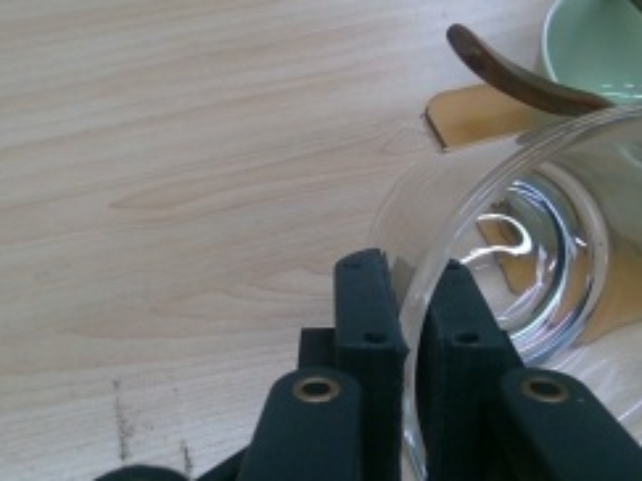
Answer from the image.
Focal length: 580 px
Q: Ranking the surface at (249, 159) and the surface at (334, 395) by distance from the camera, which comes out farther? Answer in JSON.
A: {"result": "surface at (249, 159)"}
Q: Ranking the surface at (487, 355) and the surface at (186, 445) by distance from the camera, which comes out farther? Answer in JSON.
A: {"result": "surface at (186, 445)"}
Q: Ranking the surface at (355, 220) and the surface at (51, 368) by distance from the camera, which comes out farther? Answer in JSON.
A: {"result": "surface at (355, 220)"}
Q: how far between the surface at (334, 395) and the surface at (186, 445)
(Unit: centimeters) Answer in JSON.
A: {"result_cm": 15}
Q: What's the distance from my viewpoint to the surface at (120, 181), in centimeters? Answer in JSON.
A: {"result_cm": 26}
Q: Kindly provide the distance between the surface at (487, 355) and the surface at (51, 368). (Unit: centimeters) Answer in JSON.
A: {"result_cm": 19}
